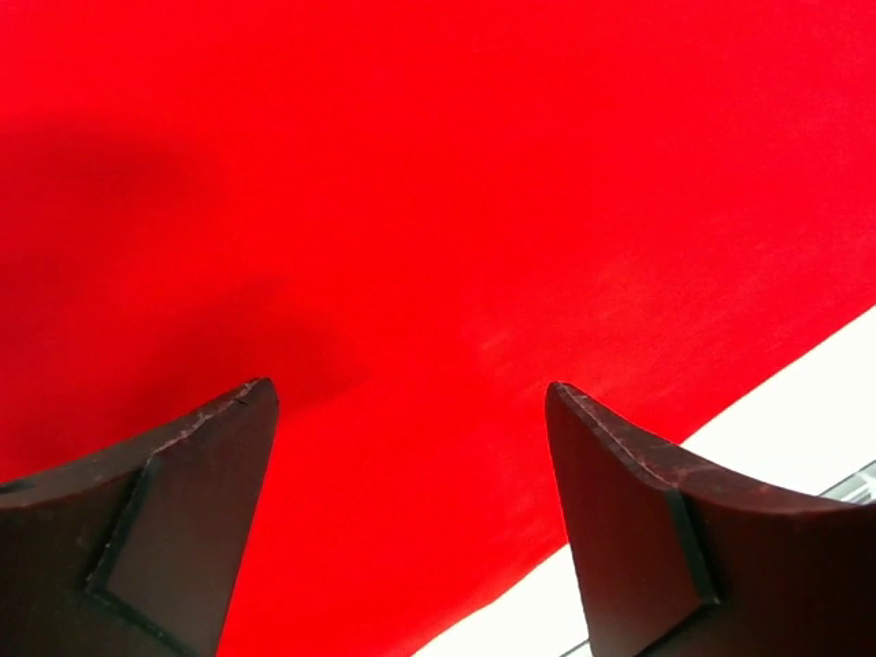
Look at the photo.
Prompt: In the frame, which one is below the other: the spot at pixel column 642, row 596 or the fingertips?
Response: The spot at pixel column 642, row 596.

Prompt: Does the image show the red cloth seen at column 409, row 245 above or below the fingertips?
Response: Above.

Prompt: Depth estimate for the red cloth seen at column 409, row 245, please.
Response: 0.182m.

